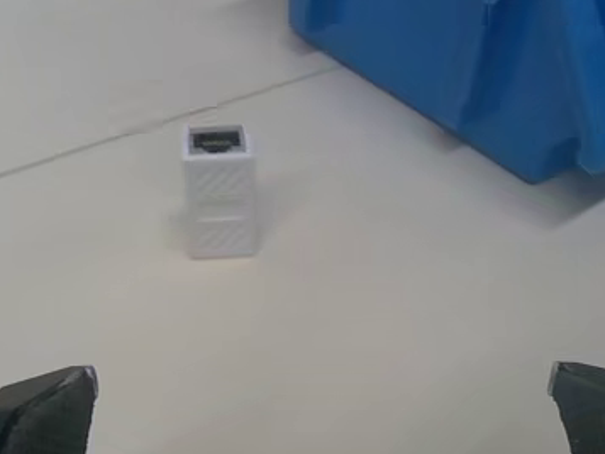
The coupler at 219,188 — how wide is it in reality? 1.9 centimetres
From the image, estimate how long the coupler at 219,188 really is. 3.7 centimetres
